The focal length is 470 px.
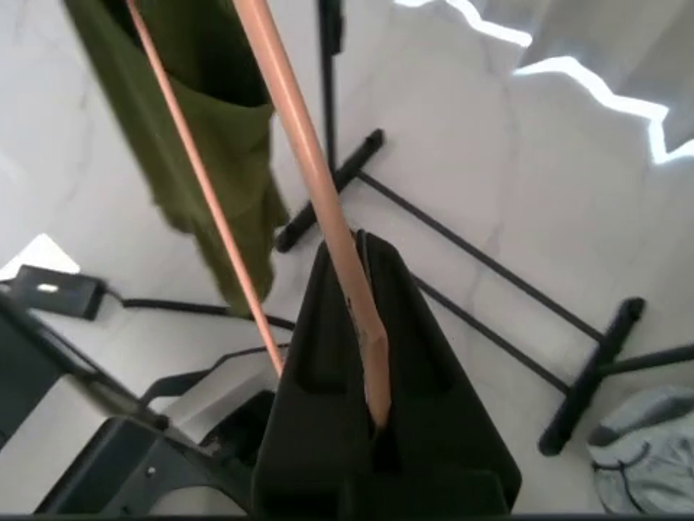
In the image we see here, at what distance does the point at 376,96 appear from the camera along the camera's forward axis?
1.29 m

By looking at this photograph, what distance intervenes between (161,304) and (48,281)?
269mm

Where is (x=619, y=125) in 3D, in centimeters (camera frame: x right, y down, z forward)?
(70.1, -34.9, 125.5)

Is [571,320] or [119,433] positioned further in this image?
[571,320]

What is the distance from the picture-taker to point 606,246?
1.15 meters

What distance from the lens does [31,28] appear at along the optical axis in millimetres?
1321

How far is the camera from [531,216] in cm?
117.4

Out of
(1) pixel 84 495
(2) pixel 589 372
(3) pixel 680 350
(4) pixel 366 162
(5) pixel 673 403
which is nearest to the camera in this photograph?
(1) pixel 84 495

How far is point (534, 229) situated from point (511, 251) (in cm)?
8.3

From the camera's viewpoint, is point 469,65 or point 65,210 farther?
point 469,65

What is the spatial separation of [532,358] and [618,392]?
0.18 metres

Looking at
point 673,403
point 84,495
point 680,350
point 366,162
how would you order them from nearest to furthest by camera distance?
point 84,495
point 673,403
point 680,350
point 366,162

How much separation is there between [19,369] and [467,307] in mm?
915

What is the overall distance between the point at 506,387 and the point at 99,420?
889 millimetres

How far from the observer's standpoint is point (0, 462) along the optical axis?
324 millimetres

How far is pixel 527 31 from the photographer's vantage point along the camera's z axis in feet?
4.22

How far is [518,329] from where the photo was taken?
107.5 centimetres

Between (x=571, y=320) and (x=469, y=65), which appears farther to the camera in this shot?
(x=469, y=65)

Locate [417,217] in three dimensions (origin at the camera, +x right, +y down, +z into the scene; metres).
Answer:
(0.169, -0.103, 1.163)

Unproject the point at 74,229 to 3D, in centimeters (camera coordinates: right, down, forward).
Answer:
(-68.2, -7.8, 112.7)

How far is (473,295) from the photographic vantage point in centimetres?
109.9

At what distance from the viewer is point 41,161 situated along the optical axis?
1.18 meters

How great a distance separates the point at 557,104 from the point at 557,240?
0.39 metres
